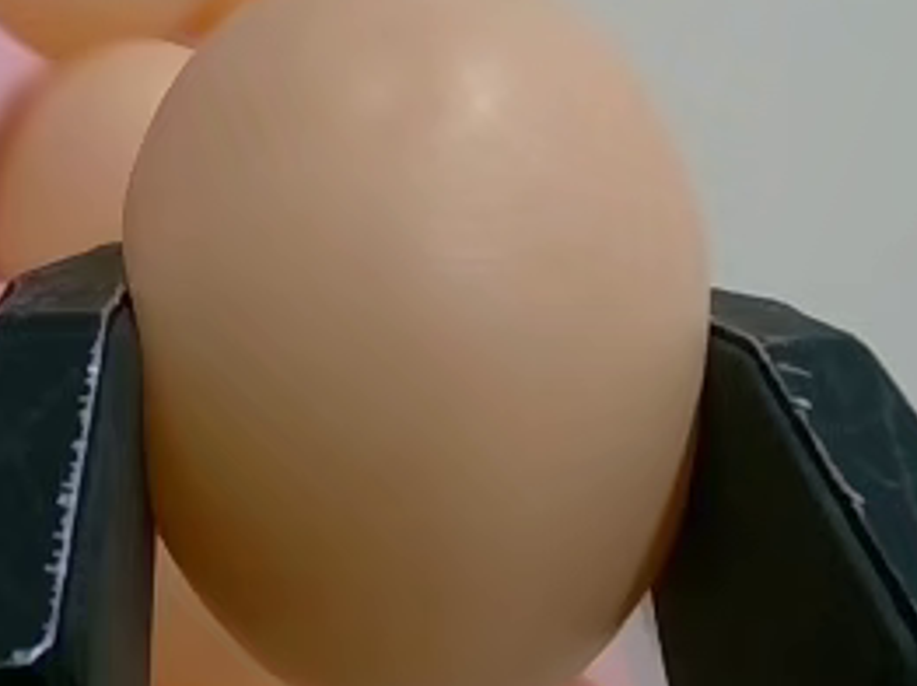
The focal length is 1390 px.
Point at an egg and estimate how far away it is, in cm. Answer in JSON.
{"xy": [418, 260], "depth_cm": 7.9}
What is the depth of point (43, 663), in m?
0.060
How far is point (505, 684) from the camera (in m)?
0.084
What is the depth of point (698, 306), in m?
0.086
